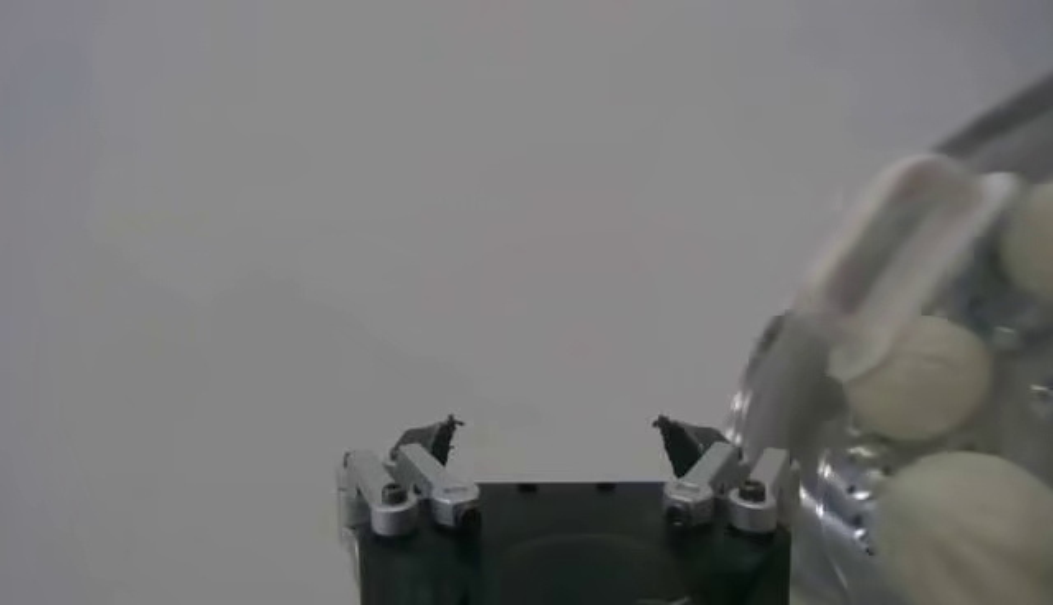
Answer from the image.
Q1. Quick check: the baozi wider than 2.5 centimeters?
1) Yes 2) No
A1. 1

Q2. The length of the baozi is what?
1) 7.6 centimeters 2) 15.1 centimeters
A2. 1

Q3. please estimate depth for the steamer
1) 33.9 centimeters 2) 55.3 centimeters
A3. 1

